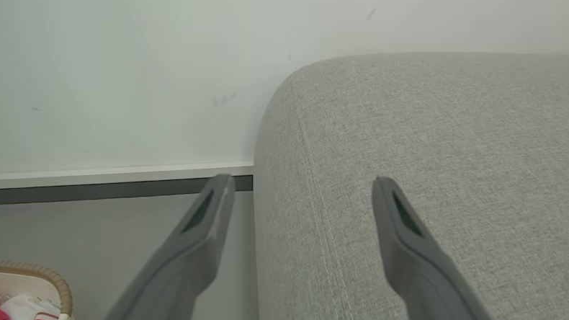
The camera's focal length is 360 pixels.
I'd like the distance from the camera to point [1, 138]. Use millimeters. 583 millimeters.
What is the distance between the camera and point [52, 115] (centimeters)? 56.7 centimeters.
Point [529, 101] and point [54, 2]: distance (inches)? 22.2 inches.
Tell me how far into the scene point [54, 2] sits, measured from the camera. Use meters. 0.467 meters.
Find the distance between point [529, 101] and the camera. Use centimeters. 28.5 centimeters.
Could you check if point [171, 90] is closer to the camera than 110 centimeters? Yes.
